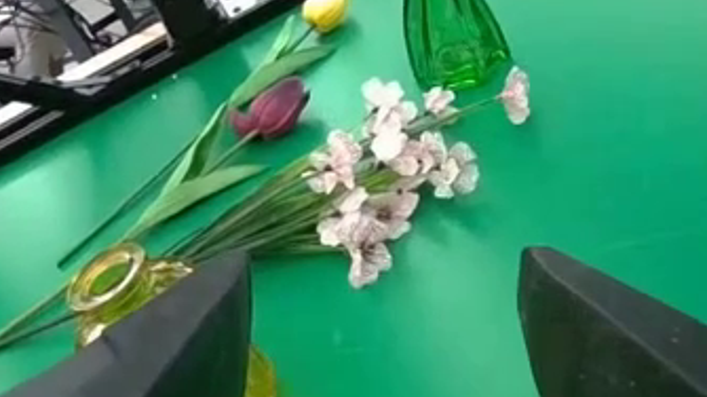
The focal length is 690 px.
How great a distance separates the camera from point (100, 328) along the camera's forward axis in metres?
0.263

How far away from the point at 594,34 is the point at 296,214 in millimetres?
227

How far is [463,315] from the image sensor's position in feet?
1.026

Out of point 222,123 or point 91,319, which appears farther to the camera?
point 222,123

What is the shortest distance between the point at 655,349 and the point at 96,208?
0.510 metres

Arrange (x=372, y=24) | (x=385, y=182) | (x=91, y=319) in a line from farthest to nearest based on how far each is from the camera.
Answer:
1. (x=372, y=24)
2. (x=385, y=182)
3. (x=91, y=319)

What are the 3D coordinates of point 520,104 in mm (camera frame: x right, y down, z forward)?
(95, -54, 391)

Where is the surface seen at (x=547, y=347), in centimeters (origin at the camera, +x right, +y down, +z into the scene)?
(2.8, 2.2, 10.2)

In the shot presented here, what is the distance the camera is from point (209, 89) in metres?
0.609

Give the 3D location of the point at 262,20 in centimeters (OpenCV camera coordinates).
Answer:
(-9.1, -17.9, 67.1)

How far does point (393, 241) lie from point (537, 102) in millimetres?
128

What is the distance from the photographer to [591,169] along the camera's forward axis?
35.1 centimetres

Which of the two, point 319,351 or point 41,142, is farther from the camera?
point 41,142

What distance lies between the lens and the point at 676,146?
0.341 metres

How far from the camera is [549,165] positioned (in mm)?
366

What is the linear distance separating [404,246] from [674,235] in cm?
12.8

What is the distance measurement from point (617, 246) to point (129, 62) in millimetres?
552

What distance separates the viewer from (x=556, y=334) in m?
0.099

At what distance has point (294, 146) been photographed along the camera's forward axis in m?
0.478

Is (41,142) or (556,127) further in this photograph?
(41,142)

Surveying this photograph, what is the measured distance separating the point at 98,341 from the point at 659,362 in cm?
5.9

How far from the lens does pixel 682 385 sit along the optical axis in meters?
0.070

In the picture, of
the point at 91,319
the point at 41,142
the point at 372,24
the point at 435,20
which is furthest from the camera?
the point at 41,142
